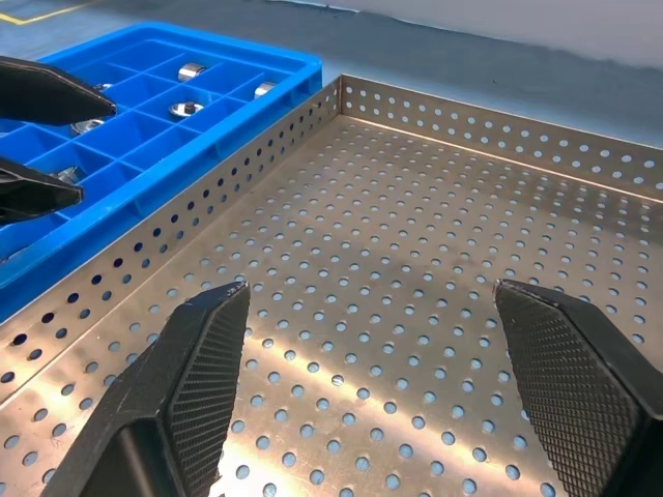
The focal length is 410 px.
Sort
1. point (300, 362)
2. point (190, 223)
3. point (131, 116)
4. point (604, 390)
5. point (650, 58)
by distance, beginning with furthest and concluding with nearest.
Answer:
point (650, 58), point (131, 116), point (190, 223), point (300, 362), point (604, 390)

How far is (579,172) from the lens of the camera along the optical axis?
0.362m

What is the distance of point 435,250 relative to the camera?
305mm

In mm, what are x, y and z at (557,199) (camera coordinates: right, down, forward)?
(199, -42, 346)

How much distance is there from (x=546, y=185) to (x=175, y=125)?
1.101 feet

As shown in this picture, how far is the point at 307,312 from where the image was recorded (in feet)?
0.879

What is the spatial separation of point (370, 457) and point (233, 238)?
0.188 meters

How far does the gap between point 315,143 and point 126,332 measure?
0.829 ft

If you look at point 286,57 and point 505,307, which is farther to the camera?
point 286,57

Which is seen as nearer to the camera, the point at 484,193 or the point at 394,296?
the point at 394,296

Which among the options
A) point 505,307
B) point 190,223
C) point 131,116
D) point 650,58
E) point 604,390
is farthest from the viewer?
point 650,58

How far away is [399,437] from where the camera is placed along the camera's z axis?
0.210 meters

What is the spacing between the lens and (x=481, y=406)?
0.723 feet

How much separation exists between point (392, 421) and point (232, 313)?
0.161 meters

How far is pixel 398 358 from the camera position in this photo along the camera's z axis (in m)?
0.242

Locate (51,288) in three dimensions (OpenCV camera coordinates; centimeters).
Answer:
(-15.7, 2.3, 23.1)

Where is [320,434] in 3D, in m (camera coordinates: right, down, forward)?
(-0.003, 0.097, 0.211)

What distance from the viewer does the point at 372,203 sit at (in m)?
0.347

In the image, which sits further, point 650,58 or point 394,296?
point 650,58

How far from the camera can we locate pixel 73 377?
24.0cm

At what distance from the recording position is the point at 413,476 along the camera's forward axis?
0.197 meters

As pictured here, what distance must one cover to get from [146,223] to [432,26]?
0.563 metres

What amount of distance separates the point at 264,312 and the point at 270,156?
0.529 feet
